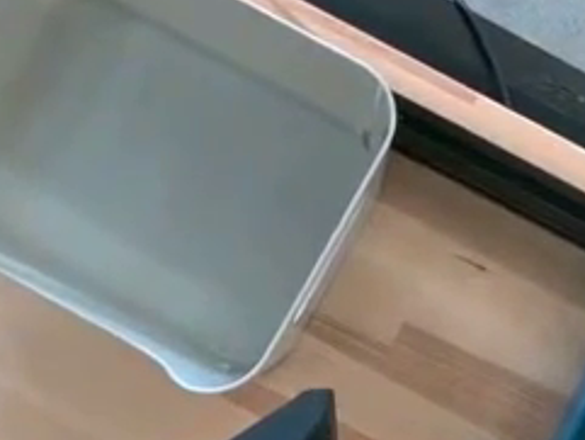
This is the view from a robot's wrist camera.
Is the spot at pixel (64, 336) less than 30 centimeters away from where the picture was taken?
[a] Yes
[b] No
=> [b]
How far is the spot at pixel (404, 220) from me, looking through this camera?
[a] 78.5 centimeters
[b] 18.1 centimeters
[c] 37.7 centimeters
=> [c]
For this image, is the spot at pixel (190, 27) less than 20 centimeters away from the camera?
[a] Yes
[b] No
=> [b]
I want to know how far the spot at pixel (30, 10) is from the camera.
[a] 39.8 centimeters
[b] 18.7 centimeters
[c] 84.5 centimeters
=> [a]
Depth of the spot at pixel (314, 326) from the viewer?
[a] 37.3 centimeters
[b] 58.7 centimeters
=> [a]
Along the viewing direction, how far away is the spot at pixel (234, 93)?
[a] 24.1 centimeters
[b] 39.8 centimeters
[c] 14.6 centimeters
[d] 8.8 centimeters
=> [b]
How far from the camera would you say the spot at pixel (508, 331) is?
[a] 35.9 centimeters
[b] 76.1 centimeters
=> [a]
